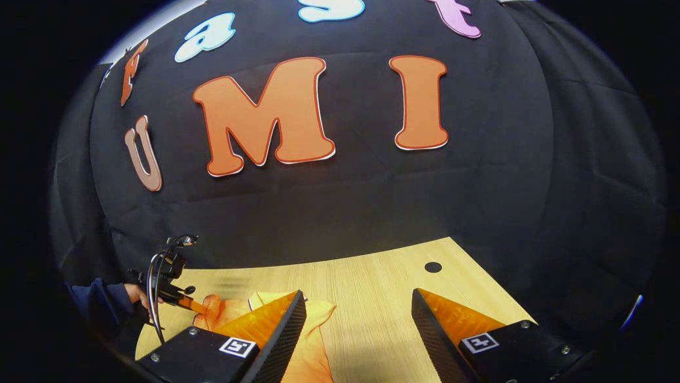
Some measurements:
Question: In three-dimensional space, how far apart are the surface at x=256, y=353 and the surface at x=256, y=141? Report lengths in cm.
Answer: 51.2

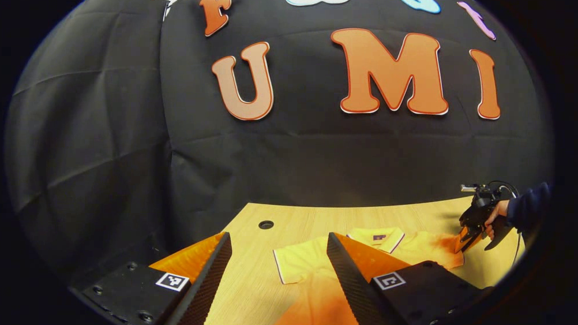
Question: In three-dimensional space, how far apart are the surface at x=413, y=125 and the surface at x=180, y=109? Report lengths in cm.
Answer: 89.7

